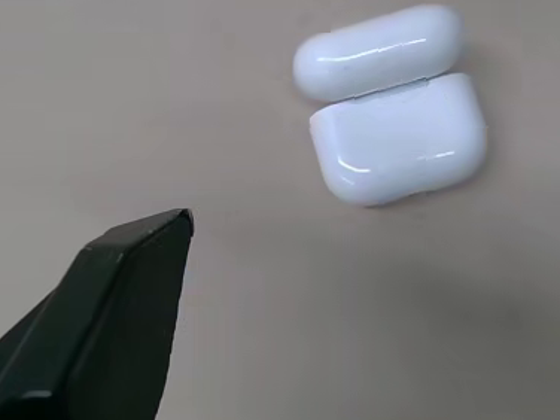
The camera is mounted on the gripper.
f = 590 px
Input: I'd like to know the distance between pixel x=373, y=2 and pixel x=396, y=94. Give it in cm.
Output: about 4.5 centimeters
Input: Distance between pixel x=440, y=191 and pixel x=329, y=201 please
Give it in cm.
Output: about 3.3 centimeters
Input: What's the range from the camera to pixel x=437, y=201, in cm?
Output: about 17.3 centimeters
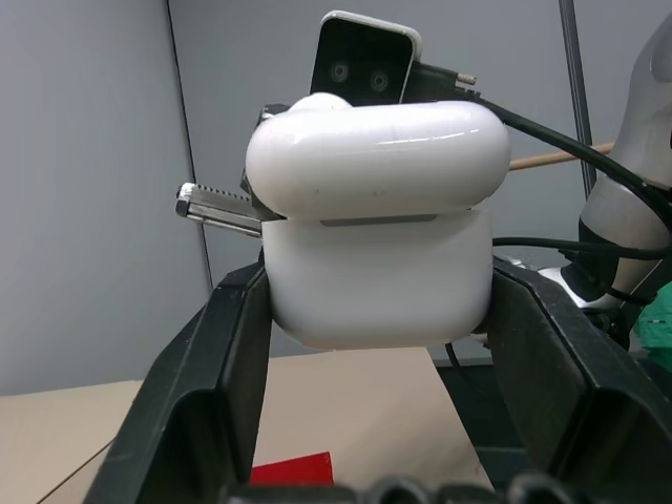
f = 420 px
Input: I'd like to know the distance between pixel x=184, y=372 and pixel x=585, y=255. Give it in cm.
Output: about 30.2 centimeters
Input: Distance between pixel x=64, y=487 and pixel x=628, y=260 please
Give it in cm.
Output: about 51.8 centimeters
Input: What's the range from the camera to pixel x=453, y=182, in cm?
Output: about 7.3 centimeters
